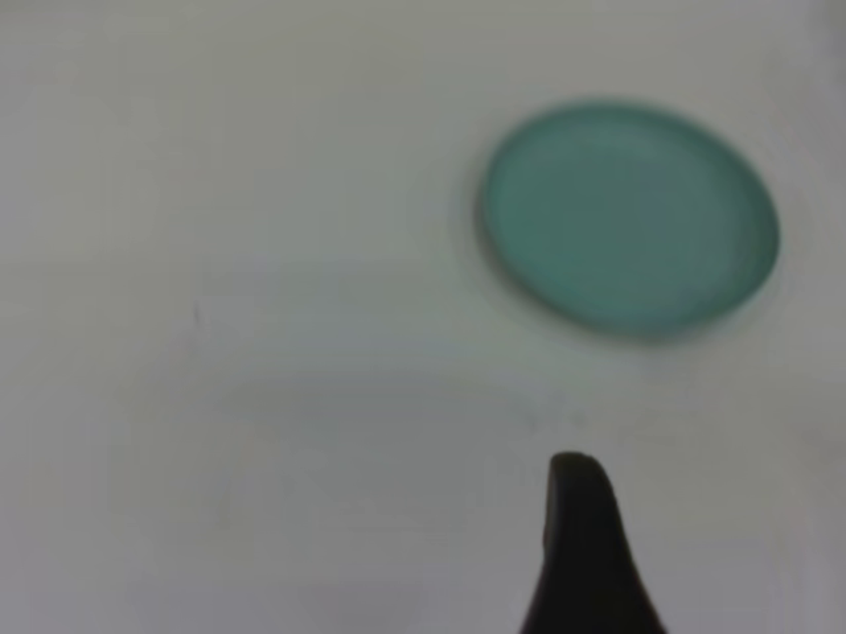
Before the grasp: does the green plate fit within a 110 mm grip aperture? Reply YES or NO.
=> NO
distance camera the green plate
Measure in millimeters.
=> about 553 mm
